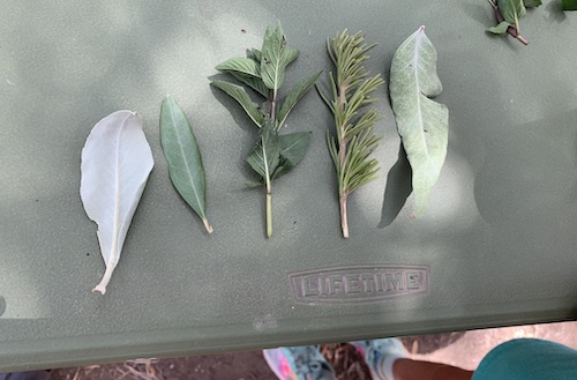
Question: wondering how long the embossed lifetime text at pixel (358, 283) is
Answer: 9.8 cm

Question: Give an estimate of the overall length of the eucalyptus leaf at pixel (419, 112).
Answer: 12.9 cm

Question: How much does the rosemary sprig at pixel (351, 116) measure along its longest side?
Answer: 14.7 cm

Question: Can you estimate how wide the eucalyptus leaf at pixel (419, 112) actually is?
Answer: 3.7 cm

